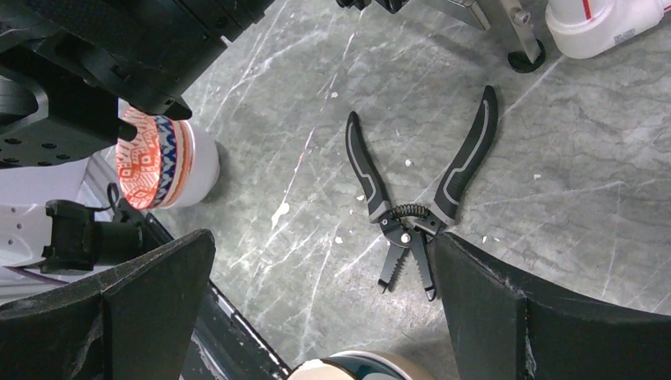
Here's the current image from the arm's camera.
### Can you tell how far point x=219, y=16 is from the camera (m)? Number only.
0.164

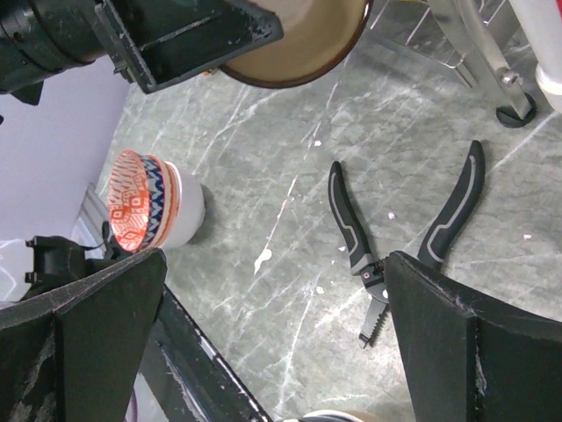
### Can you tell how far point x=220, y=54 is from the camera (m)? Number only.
0.219

